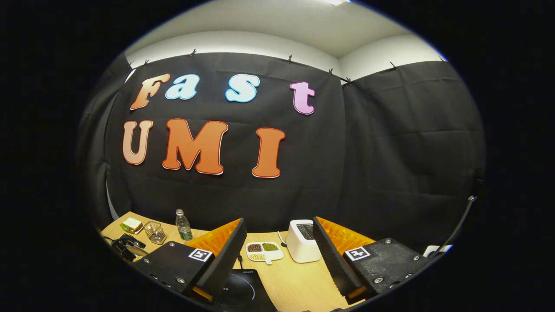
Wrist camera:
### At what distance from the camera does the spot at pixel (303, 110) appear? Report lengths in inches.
It's 27in away.

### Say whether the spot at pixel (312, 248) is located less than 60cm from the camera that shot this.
Yes.

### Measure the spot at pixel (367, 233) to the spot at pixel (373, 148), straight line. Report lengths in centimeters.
approx 56cm

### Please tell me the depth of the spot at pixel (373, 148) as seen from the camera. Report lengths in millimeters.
About 636mm from the camera.

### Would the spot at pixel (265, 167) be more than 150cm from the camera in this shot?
No.

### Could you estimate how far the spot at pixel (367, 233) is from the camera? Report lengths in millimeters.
569mm or so.

